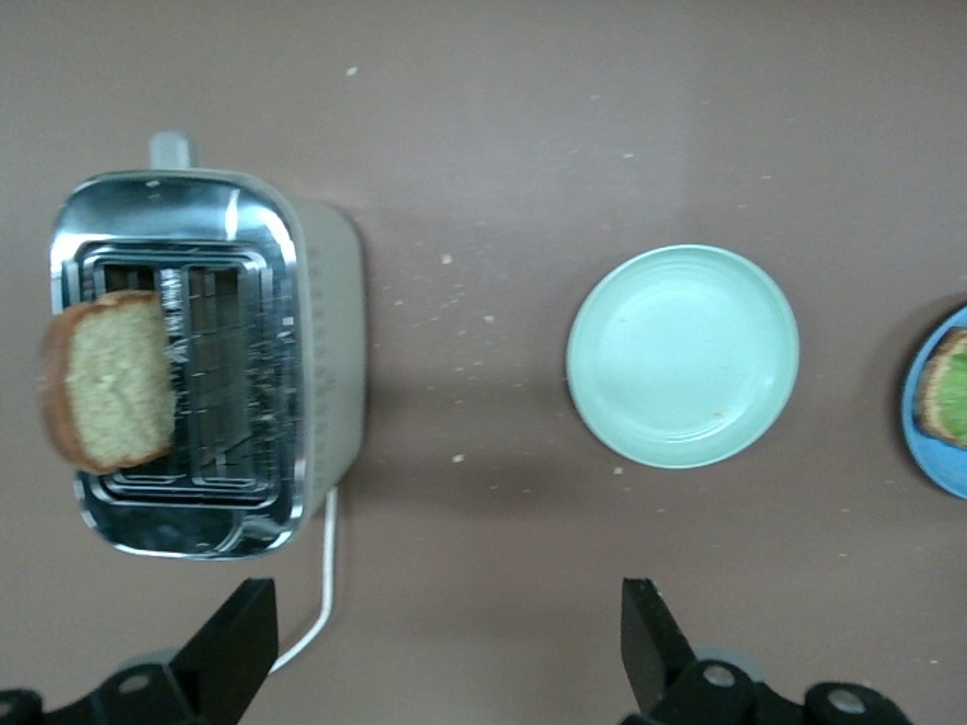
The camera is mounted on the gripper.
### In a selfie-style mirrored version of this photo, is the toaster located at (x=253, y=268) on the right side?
Yes

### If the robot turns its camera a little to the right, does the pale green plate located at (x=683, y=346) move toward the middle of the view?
Yes

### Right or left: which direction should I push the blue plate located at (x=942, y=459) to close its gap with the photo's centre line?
Left

